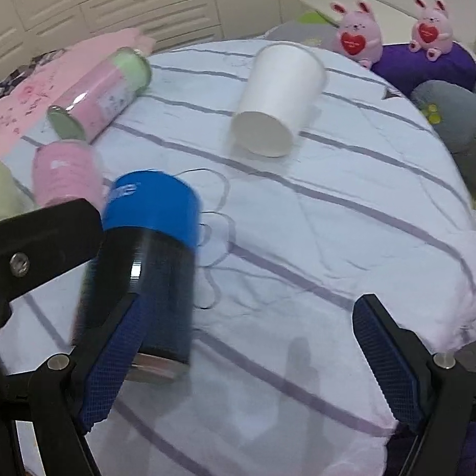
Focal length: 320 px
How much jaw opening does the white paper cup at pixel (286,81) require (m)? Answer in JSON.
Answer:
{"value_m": 0.054}
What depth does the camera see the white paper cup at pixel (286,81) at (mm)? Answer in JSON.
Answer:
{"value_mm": 234}
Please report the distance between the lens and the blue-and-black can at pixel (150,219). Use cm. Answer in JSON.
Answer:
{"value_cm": 16.1}
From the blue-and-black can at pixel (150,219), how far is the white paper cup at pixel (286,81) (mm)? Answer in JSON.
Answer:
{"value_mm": 155}
